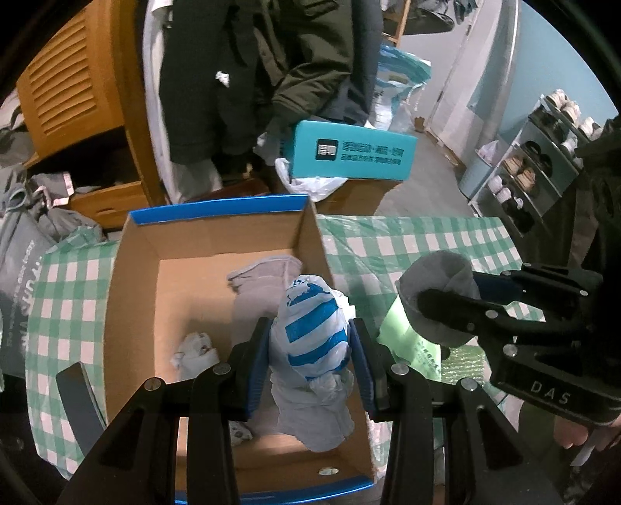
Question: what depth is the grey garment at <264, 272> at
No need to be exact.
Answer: approx. 27 centimeters

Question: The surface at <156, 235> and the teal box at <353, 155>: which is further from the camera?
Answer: the teal box at <353, 155>

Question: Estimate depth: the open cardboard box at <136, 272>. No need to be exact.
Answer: approx. 24 centimeters

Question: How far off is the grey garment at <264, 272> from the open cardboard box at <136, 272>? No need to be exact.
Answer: approx. 16 centimeters

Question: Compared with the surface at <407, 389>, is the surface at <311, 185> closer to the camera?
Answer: no

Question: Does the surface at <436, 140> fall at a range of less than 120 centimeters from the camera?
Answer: no

